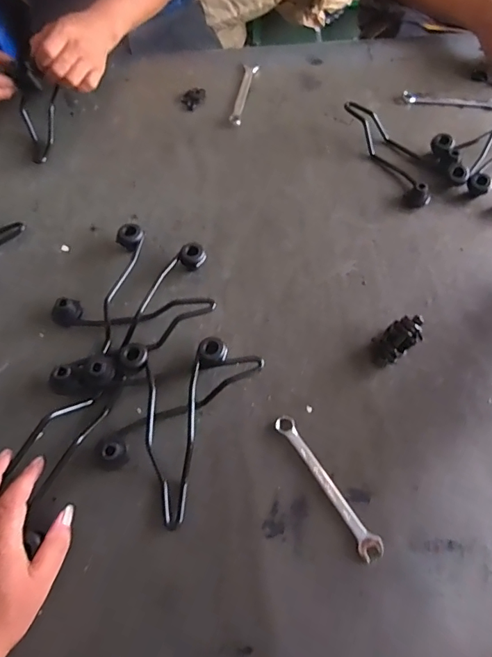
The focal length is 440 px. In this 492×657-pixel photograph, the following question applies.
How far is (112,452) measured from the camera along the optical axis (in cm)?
48.1

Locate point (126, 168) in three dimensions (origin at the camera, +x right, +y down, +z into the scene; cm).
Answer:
(-17.8, -24.2, 65.1)

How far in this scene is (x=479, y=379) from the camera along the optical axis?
51.9cm

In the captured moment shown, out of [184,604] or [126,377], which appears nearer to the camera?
[184,604]

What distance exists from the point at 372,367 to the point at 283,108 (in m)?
0.454

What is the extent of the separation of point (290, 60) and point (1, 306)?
0.617 m

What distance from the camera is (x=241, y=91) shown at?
711mm

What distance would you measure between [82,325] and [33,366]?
0.072 meters

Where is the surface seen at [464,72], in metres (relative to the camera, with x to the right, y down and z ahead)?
(0.389, -0.456, 0.715)

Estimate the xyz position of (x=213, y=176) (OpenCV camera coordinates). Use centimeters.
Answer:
(-4.8, -23.2, 65.1)

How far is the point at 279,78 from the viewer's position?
0.721 metres

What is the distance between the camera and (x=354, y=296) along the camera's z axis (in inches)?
22.49

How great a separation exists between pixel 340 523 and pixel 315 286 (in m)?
0.279

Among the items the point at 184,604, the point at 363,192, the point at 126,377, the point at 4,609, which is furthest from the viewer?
the point at 363,192

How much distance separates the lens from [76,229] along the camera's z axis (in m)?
0.624

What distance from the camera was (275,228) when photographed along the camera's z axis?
0.612m

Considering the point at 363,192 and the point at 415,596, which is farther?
the point at 363,192

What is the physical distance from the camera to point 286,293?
1.884ft

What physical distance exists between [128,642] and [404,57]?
923 mm

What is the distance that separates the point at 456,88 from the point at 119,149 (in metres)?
0.584

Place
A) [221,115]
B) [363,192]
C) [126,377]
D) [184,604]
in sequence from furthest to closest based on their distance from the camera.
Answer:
[221,115], [363,192], [126,377], [184,604]

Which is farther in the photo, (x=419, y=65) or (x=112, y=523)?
(x=419, y=65)

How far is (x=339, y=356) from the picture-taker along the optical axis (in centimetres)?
54.3
